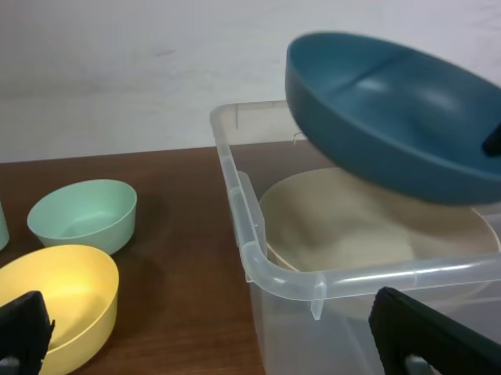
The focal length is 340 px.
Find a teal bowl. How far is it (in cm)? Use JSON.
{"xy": [84, 215], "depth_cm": 42.4}
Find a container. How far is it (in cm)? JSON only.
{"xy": [256, 160], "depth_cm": 40.6}
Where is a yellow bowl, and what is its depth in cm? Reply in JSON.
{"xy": [70, 271], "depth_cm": 31.7}
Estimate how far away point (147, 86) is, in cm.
56.7
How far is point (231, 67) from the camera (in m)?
0.56
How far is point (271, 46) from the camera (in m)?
0.55
